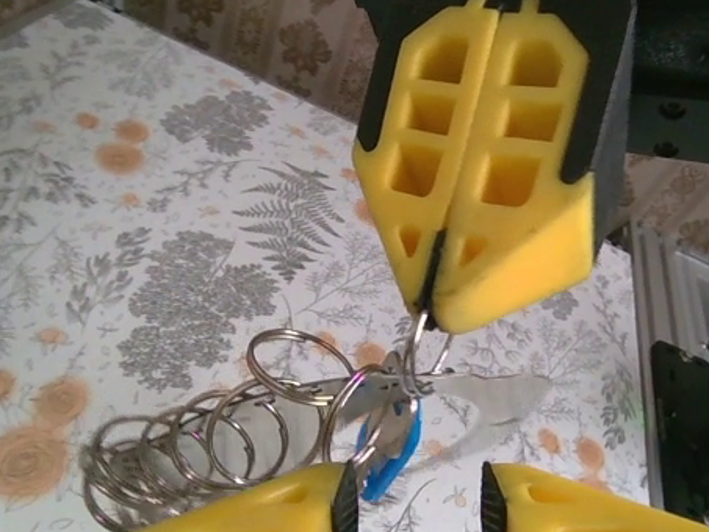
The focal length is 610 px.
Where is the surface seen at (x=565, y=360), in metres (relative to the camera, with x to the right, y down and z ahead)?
(0.200, 0.090, 0.561)

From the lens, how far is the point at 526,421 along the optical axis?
0.500 m

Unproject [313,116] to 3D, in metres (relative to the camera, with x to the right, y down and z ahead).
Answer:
(-0.045, -0.169, 0.699)

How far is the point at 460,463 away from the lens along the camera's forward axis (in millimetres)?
453

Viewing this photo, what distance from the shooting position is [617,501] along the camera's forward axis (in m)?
0.073

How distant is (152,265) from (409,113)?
404mm

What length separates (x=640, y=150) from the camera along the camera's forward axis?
0.537 ft

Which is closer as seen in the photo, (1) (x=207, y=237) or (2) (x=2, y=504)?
(2) (x=2, y=504)

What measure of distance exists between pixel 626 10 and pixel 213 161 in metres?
0.523

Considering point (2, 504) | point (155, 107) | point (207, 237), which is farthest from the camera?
point (155, 107)

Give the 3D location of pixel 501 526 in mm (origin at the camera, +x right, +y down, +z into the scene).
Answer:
(20, 35, 79)

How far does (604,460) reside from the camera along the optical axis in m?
0.496

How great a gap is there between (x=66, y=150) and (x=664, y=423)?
1.926 feet

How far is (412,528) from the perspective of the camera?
0.410m

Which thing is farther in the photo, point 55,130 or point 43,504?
point 55,130

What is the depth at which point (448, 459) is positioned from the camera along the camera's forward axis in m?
0.453

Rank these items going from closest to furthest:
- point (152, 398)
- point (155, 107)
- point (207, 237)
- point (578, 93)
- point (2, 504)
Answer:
point (578, 93), point (2, 504), point (152, 398), point (207, 237), point (155, 107)

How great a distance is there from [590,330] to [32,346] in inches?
19.15

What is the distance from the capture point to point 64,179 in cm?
52.6

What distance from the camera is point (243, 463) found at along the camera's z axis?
407 mm

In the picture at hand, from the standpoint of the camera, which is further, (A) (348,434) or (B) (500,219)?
(A) (348,434)

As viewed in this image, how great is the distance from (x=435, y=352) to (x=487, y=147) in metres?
0.414

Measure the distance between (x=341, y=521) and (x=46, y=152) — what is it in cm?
53.9
